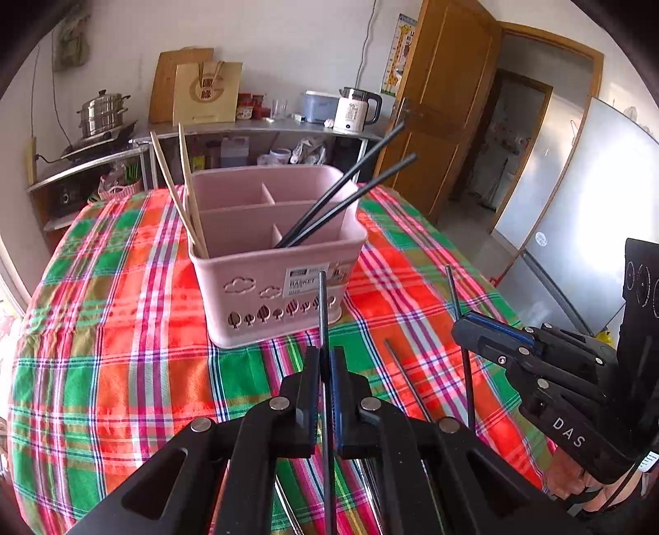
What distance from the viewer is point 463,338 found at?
0.449 ft

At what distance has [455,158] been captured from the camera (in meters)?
1.44

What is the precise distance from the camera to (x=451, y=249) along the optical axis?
0.45 meters

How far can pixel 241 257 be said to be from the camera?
0.543ft

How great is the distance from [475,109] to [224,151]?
1628mm

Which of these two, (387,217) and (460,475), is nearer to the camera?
(460,475)

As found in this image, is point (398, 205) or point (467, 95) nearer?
point (398, 205)

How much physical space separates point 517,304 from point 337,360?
3.531 feet

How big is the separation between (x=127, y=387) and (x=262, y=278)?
0.17 meters

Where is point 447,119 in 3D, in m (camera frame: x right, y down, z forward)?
(0.739, -1.030, 1.164)

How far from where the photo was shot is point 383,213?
494 mm

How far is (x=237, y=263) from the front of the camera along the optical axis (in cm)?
16.8

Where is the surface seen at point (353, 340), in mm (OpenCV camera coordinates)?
(28, 56, 264)

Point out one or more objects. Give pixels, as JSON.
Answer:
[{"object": "dark chopstick", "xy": [322, 305]}]

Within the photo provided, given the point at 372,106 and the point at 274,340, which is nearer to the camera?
the point at 274,340

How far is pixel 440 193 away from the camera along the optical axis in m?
1.66

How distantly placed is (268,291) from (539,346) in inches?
8.05

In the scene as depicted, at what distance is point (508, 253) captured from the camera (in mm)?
2252
